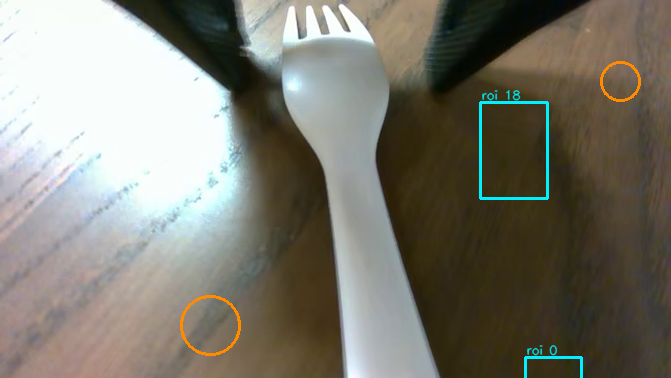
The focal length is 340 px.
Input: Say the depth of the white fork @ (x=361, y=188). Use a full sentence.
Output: Measured from the camera, the white fork @ (x=361, y=188) is 0.076 m away.
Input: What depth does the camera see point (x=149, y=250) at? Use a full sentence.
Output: The z-distance from the camera to point (x=149, y=250) is 0.074 m.
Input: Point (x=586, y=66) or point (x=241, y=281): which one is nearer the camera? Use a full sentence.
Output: In the depth comparison of point (x=586, y=66) and point (x=241, y=281), the closer one is point (x=241, y=281).
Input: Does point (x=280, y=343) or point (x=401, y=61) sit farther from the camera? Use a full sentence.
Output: Of point (x=280, y=343) and point (x=401, y=61), the one with the larger depth is point (x=401, y=61).
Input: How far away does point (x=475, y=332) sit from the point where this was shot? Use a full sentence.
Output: The range from the camera to point (x=475, y=332) is 0.069 m.
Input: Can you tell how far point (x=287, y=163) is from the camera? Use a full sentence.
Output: The distance from the camera to point (x=287, y=163) is 0.084 m.
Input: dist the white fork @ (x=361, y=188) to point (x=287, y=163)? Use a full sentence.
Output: Measured in 3D, the distance from the white fork @ (x=361, y=188) to point (x=287, y=163) is 0.020 m.
